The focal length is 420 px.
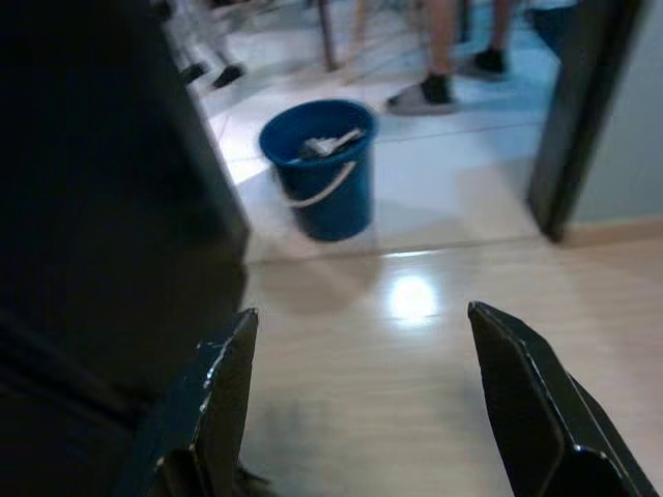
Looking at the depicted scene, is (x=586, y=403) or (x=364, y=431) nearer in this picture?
(x=586, y=403)

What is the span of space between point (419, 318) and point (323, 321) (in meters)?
0.214

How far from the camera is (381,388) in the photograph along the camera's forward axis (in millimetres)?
849

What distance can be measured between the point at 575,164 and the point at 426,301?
0.425 meters

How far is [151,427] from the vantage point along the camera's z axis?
0.072 meters

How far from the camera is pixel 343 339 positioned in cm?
93.1

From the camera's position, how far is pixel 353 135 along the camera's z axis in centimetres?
108.6

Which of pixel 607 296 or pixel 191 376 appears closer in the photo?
pixel 191 376

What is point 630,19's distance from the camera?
2.188ft

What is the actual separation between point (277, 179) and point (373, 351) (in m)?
0.462

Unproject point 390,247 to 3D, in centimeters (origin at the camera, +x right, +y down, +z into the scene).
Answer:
(14.3, -0.3, 109.4)

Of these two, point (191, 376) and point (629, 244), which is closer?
point (191, 376)

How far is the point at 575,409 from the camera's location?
0.071 metres

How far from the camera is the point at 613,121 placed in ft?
2.595

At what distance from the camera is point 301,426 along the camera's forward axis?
0.830 m

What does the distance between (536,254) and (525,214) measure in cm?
13.9

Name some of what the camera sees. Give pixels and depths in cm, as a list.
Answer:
- bucket (319, 167): 91.9 cm

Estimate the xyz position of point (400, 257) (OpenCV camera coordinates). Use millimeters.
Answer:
(165, 20, 1065)
